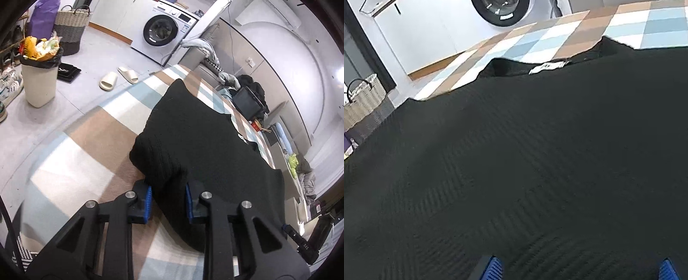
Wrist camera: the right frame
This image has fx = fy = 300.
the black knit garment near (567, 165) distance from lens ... 21 centimeters
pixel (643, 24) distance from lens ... 42 centimeters
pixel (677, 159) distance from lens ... 17 centimeters
